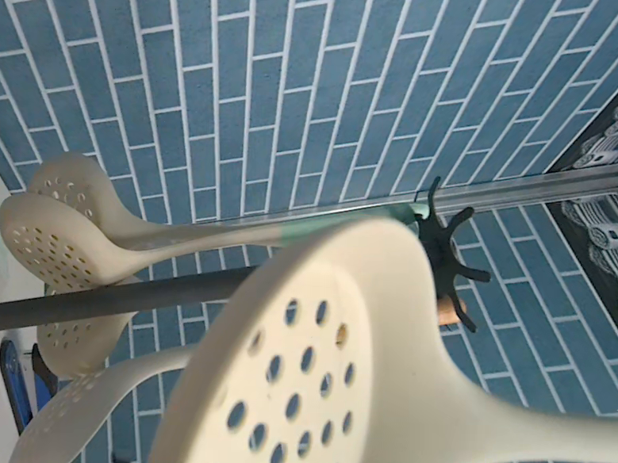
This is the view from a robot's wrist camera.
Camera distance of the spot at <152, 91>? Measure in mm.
605 millimetres
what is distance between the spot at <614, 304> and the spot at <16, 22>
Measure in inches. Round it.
39 inches
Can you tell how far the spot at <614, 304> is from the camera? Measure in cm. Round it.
105 centimetres
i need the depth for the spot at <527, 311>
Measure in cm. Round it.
105 centimetres
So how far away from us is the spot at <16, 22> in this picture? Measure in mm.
468 millimetres
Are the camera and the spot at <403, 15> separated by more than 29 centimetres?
Yep
